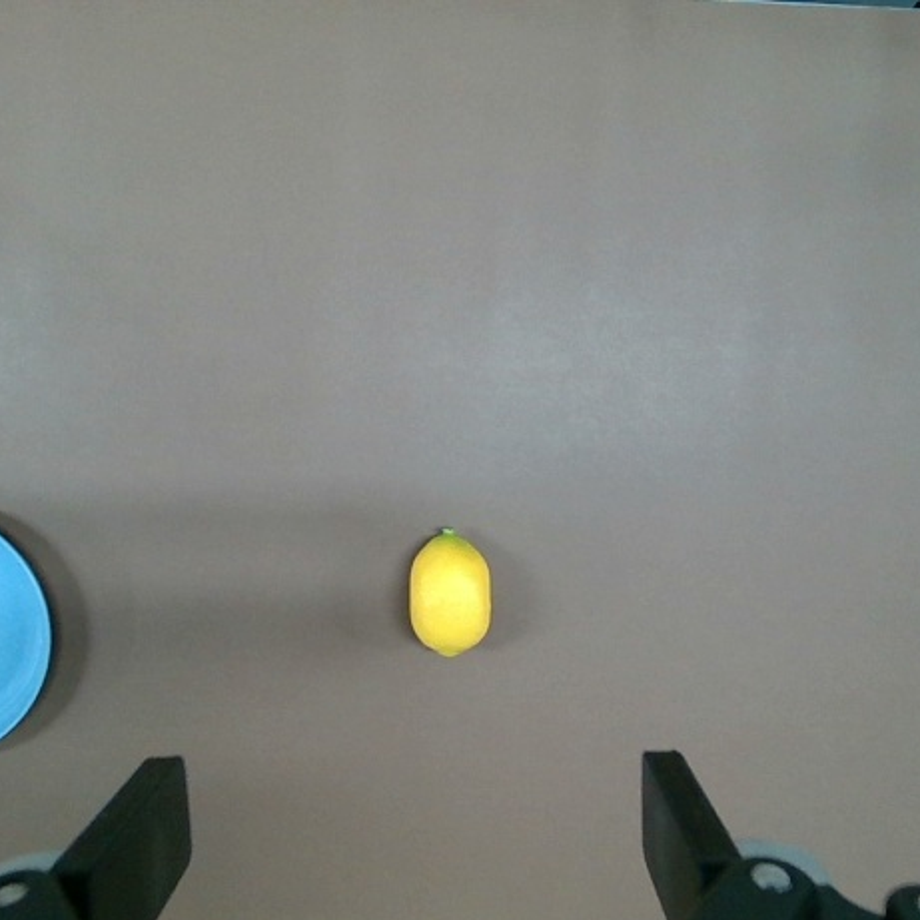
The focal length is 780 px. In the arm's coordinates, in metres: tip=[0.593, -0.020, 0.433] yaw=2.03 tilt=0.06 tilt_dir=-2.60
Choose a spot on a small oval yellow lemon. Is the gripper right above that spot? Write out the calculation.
Small oval yellow lemon: pixel (448, 573)
Spot straight below the gripper: (451, 526)
Error right in the image ≈ -0.003 m
Error up in the image ≈ -0.028 m
Image right, in the arm's axes = (cos(yaw), sin(yaw)) = (cos(2.03), sin(2.03)) = (-0.443, 0.896)
Image up, in the arm's axes = (-sin(yaw), cos(yaw)) = (-0.896, -0.443)
Move = error right · image right + error up · image up = -0.003 · (-0.443, 0.896) + (-0.028) · (-0.896, -0.443) = (0.026, 0.010) m
New position = tip + move = (0.593, -0.020) + (0.026, 0.010) = (0.619, -0.010) m
Distance to move = √(0.026² + 0.010²) = 0.028 m
Lined up (within 0.02 m)? 0.028 ≥ 0.02, so no
